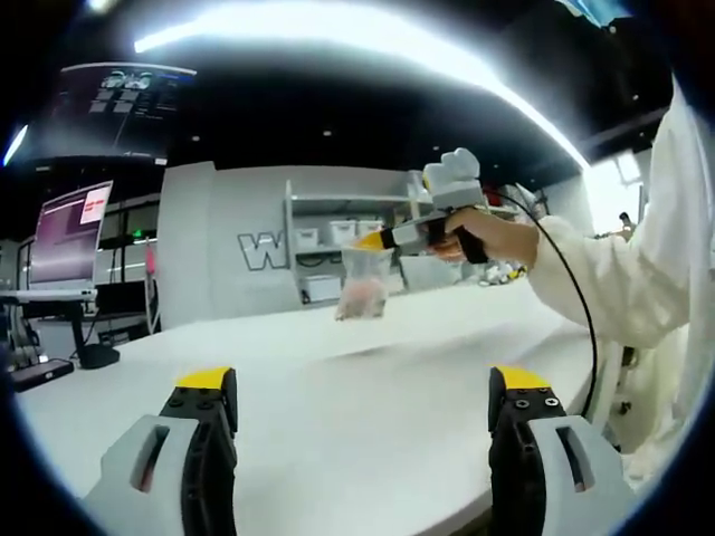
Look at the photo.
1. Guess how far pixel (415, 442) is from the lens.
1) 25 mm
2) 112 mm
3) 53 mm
2) 112 mm
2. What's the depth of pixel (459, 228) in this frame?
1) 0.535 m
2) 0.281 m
2) 0.281 m
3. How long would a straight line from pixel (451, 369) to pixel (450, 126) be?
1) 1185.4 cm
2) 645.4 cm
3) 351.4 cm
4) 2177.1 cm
3) 351.4 cm
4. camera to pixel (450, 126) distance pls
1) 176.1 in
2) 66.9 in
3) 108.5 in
3) 108.5 in
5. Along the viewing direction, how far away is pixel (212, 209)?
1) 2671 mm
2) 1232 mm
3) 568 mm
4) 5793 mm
1) 2671 mm
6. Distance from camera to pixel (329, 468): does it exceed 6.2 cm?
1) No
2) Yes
2) Yes
